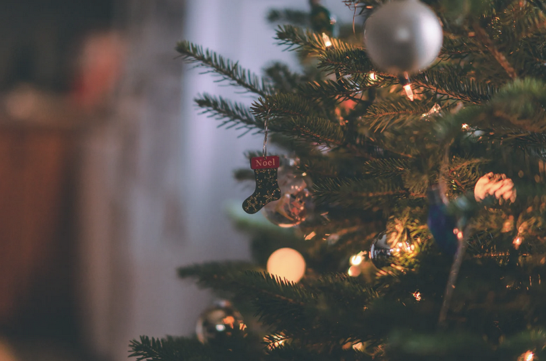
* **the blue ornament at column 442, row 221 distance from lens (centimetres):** 50.1
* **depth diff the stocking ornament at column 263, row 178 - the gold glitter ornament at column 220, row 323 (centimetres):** -9.7
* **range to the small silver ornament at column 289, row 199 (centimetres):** 66.9
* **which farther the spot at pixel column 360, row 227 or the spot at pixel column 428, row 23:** spot at pixel column 360, row 227
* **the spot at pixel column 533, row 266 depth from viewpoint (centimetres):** 54.0
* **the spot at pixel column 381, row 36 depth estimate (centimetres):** 50.6
